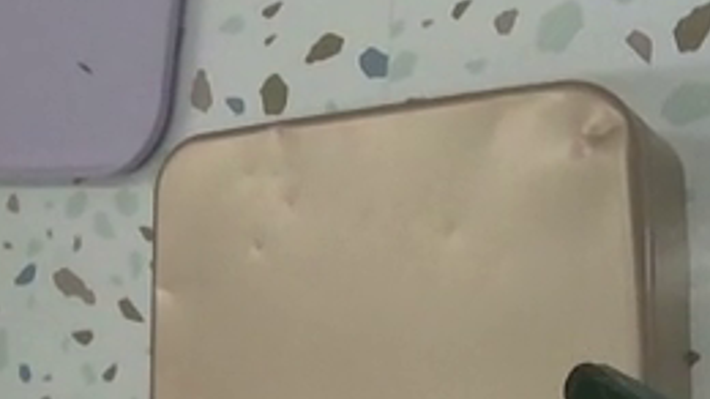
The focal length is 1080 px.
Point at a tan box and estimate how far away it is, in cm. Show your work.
Location: (389, 285)
Edges: (152, 374), (688, 386)
Size in the image = √((688 − 152)² + (386 − 374)²) = 536 px
Actual size ≈ 18.7 cm
Distance = focal length × actual size ÷ size in the image = 1080 × 18.7 ÷ 536 = 37.7 cm
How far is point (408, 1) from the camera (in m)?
0.446
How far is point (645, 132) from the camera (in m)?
0.333
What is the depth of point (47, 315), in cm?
53.6
